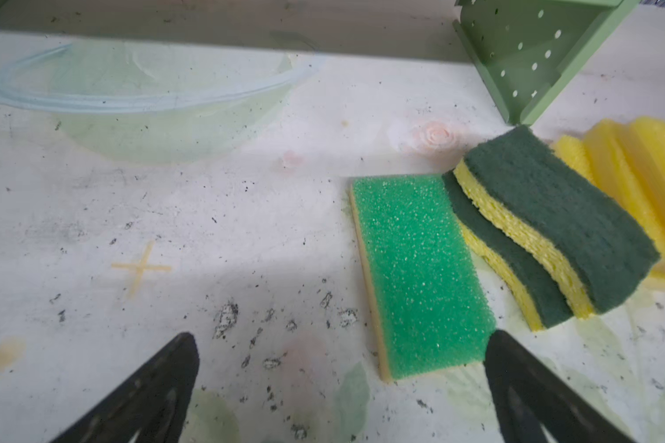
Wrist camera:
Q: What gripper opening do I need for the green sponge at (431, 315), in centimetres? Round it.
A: 7 cm.
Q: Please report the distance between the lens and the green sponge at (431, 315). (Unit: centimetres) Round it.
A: 17 cm.
